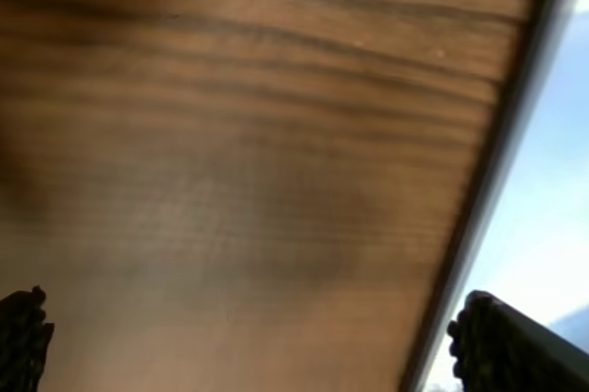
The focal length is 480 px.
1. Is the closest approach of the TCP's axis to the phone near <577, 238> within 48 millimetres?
no
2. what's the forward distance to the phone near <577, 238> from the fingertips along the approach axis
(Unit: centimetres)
4.6 centimetres
